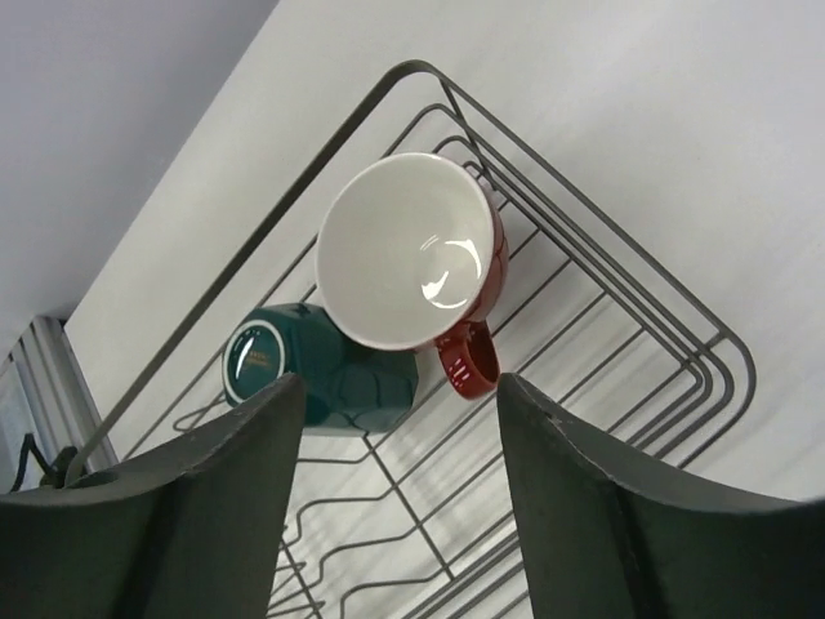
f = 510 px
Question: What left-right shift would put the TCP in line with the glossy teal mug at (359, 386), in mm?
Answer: Roughly 28 millimeters to the left for the glossy teal mug at (359, 386).

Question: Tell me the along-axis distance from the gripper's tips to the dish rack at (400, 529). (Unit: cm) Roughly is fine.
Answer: 3 centimeters more.

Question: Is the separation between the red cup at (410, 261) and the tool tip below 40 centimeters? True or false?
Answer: True

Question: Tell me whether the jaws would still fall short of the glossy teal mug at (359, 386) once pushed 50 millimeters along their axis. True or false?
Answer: True

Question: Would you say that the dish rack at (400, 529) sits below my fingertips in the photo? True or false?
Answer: True.

